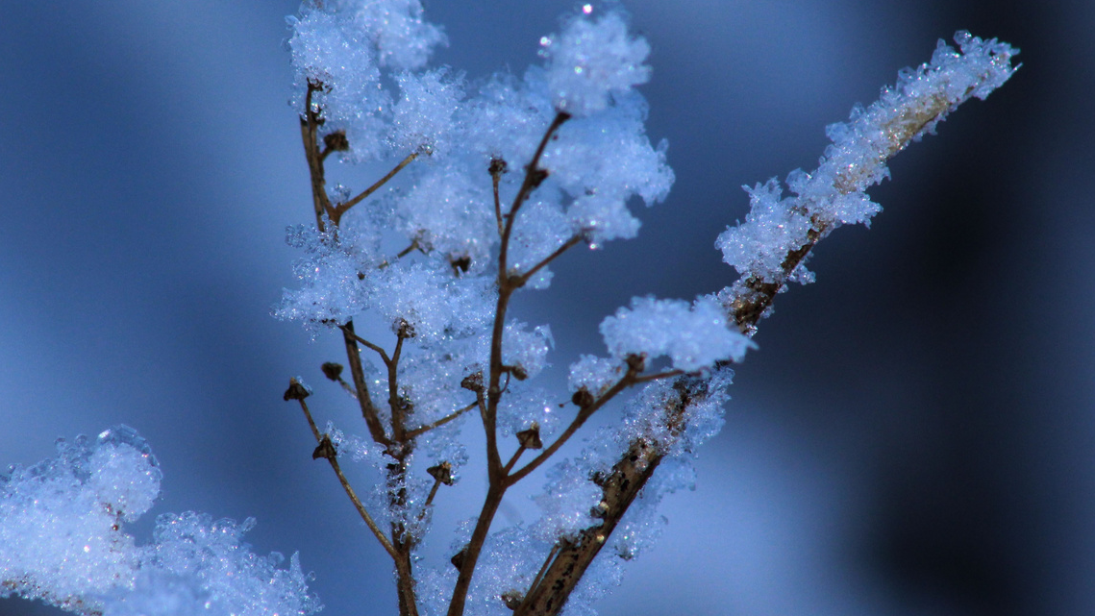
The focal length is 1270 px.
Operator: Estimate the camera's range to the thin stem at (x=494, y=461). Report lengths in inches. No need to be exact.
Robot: 3 inches
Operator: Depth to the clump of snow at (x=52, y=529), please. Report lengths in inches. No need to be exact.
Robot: 3 inches
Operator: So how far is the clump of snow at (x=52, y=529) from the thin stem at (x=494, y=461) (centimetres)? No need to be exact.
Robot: 3 centimetres
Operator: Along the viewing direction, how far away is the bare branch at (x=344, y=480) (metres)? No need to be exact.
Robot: 0.08 metres
